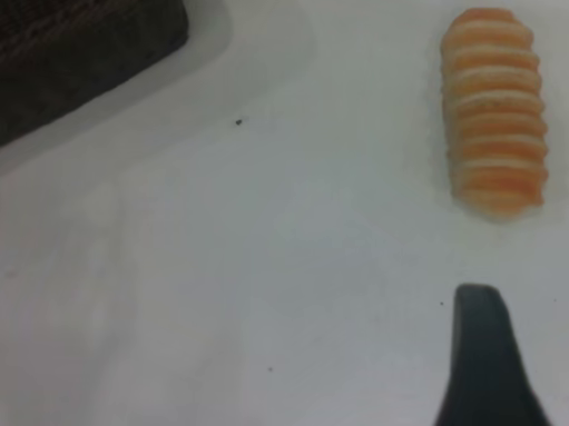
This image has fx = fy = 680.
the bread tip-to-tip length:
14.8 cm.
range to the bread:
42.6 cm.
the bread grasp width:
6.4 cm.
